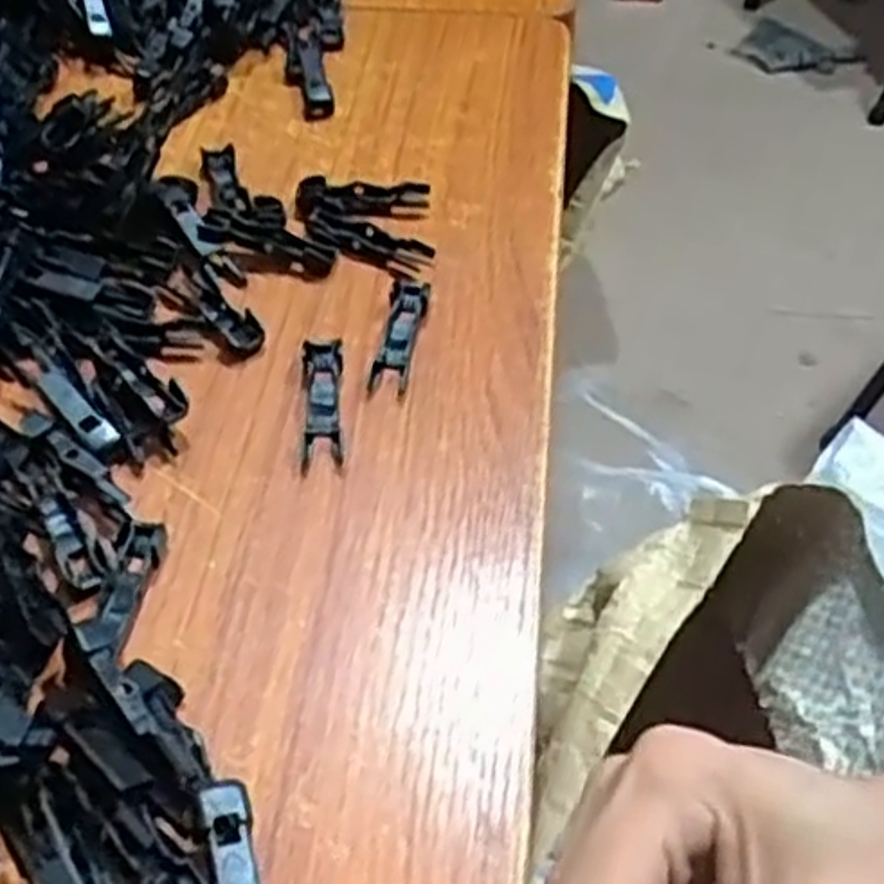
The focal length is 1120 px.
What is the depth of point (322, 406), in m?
0.381
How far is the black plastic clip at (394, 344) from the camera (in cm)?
41.0
